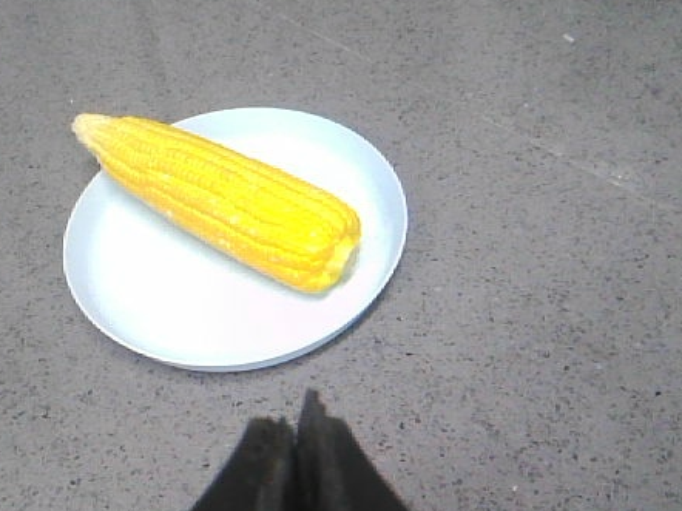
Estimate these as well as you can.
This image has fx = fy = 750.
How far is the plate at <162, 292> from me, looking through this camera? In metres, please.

Around 0.398 metres.

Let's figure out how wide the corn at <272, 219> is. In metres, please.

Around 0.047 metres.

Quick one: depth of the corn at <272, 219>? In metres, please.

Around 0.363 metres.

